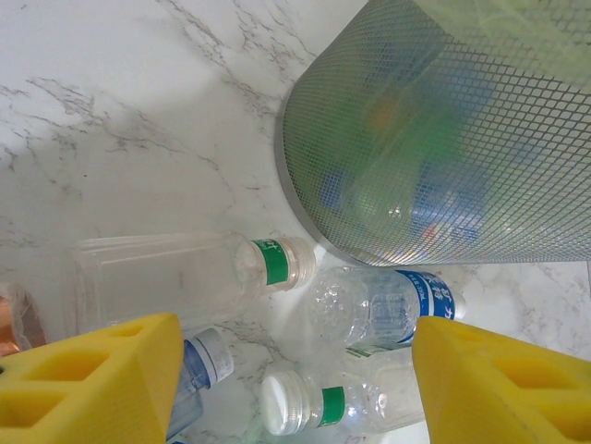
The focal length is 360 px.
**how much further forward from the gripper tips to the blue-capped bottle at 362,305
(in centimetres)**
15.1 centimetres forward.

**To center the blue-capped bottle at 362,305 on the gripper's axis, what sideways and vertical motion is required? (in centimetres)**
It's 5.1 centimetres to the right and 12.9 centimetres down.

